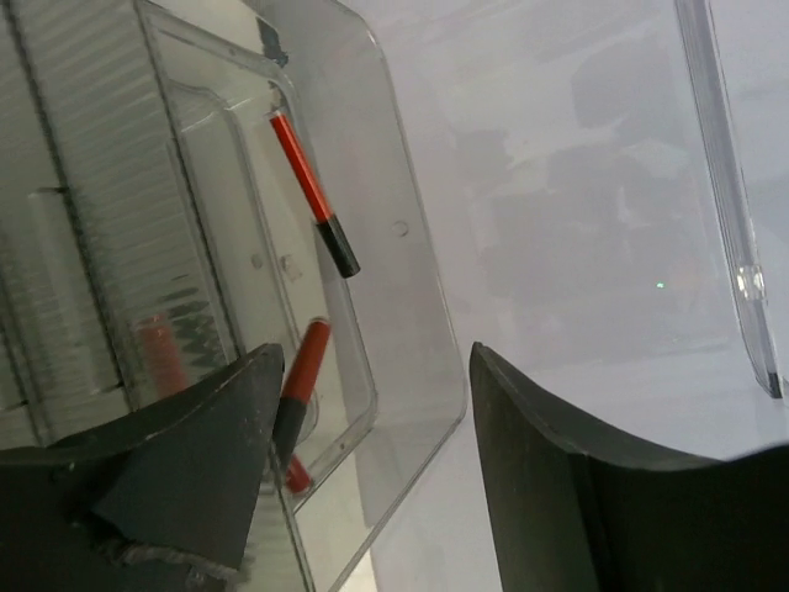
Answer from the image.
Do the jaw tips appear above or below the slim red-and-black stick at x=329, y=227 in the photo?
below
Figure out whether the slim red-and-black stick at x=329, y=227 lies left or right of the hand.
left
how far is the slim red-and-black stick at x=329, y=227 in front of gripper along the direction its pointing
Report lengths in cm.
13.8
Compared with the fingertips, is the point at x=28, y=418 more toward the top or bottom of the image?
bottom
